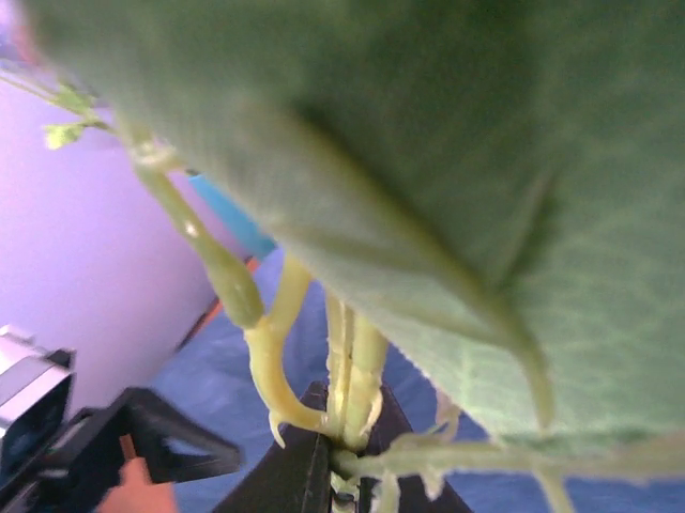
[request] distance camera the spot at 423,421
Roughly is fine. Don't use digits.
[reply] Forty-five centimetres.
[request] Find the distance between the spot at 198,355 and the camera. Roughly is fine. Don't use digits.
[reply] Fifty-nine centimetres.
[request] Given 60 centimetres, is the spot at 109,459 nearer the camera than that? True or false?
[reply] True.
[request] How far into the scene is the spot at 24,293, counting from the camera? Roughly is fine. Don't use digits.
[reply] Sixty centimetres.
